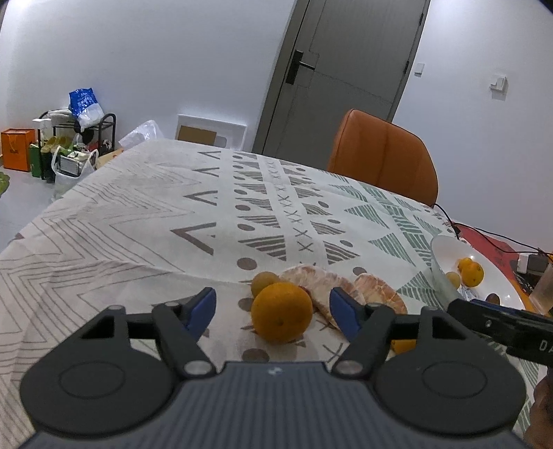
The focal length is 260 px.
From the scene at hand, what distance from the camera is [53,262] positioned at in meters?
0.158

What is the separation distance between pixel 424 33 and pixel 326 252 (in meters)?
1.985

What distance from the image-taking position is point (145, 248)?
0.688 ft

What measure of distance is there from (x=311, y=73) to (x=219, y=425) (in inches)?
69.70

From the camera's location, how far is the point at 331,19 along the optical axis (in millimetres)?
1259

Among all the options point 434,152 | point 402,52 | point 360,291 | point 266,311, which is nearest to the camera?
point 266,311

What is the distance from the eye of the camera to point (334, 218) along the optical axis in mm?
366

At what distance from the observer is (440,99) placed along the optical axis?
3.806ft

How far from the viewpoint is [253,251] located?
0.825 feet

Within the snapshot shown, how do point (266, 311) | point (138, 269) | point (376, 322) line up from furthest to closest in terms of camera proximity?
point (138, 269) → point (266, 311) → point (376, 322)

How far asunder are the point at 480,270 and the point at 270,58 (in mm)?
1604

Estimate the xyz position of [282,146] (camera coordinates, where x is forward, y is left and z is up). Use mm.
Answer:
(1720, -41, 535)

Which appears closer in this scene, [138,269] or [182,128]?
[138,269]

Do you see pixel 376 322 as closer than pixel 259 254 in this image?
Yes

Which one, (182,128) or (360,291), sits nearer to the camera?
(360,291)

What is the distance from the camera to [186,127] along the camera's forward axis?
1535mm

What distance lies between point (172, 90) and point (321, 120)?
1022 mm

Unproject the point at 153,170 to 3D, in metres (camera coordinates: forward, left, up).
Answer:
(0.345, 0.181, 0.080)

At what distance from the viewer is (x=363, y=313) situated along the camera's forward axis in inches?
4.21

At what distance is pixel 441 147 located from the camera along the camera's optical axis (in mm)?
1166

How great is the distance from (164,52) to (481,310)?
6.074 feet

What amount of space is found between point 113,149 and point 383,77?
6.493 ft

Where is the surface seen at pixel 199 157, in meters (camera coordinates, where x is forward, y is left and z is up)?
(0.427, 0.134, 0.118)
